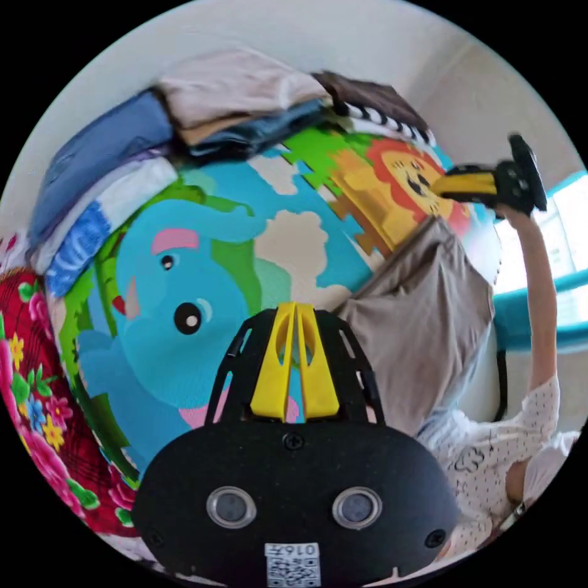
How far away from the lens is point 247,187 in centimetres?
30.6

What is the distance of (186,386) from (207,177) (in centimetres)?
39.6

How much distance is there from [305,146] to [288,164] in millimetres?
88

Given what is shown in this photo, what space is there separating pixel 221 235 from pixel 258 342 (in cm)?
25.6

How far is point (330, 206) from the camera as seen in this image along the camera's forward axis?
31.8cm

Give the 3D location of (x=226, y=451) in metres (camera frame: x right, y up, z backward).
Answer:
(-0.022, -0.048, -0.039)

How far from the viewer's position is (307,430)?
0.153ft

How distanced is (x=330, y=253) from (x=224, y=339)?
0.738ft

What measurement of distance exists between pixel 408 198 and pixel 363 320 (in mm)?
339

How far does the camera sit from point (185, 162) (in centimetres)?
30.1

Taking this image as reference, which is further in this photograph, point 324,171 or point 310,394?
point 324,171

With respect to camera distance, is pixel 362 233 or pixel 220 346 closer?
pixel 220 346

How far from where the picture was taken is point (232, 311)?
26.4 cm

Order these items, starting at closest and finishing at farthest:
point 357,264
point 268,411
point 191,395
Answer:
point 268,411 → point 191,395 → point 357,264

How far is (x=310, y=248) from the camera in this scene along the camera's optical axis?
0.296 metres

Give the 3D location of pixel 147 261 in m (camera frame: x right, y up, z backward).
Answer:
(-0.268, 0.062, -0.256)

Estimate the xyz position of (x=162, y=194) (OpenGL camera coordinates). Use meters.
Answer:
(-0.279, 0.214, -0.281)

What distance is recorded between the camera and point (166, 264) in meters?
0.261

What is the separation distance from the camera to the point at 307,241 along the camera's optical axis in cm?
29.8

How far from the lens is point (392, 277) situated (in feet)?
0.965

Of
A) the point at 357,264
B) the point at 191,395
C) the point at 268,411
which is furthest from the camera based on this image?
the point at 357,264

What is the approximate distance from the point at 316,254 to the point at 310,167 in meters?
0.215

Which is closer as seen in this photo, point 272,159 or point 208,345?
point 208,345
